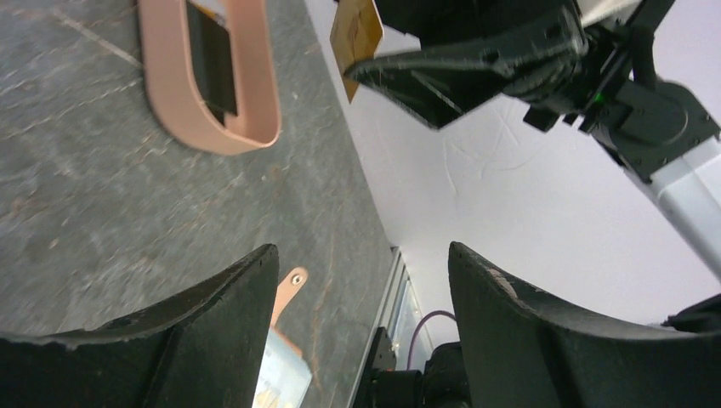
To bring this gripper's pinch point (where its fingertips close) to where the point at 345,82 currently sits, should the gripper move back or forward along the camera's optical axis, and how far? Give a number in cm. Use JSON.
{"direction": "forward", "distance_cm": 8.2}

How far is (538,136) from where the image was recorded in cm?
57.5

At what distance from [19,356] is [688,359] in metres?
0.076

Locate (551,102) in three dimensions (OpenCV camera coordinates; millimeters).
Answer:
(144, -80, 285)

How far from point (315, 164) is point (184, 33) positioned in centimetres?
24.4

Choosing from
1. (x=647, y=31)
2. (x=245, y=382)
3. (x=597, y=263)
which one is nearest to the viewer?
(x=245, y=382)

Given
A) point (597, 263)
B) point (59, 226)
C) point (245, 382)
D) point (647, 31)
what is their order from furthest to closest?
point (597, 263)
point (647, 31)
point (59, 226)
point (245, 382)

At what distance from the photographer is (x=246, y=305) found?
10.7 cm

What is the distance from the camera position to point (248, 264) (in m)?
0.114

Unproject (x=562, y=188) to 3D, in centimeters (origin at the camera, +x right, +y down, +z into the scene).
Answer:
(32.3, -2.8, 60.2)

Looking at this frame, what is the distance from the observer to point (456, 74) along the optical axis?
8.70 inches

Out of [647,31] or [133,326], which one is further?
[647,31]

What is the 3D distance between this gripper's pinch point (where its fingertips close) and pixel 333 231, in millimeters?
327

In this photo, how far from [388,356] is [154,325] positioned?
0.516 metres

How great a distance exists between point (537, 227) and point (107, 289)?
0.625m

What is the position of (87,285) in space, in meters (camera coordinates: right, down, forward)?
(-0.145, 0.042, 0.189)

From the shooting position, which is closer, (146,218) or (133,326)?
(133,326)

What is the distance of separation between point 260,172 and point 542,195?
47.7 centimetres

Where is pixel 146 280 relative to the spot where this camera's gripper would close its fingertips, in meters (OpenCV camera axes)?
(-0.131, 0.027, 0.071)

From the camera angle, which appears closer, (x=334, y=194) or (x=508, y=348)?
(x=508, y=348)

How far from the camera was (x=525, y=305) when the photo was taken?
0.272ft

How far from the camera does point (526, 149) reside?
0.588m

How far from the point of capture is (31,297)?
166 millimetres

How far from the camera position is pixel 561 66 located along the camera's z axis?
20.3cm

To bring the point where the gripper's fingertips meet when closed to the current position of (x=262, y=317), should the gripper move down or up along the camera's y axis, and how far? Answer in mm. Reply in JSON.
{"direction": "down", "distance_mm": 19}

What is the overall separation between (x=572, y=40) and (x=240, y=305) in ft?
0.658

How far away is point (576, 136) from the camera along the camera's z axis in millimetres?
562
